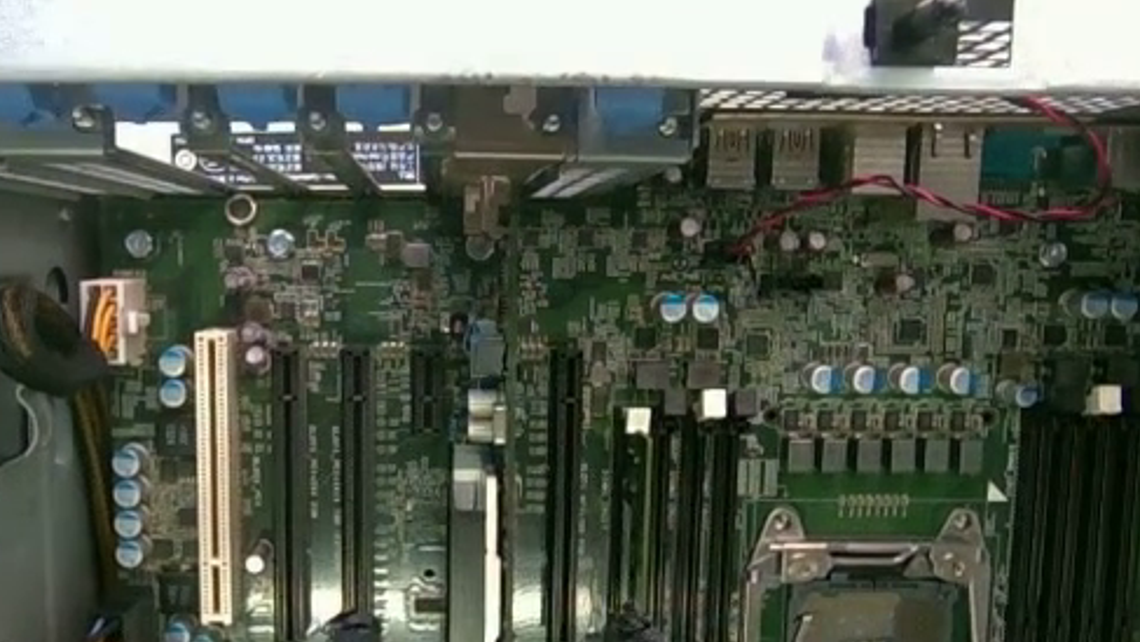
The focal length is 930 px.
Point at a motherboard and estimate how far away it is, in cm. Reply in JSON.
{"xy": [677, 415], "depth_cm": 25.8}
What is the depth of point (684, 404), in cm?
25.8
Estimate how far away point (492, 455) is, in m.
0.213
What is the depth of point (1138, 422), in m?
0.271
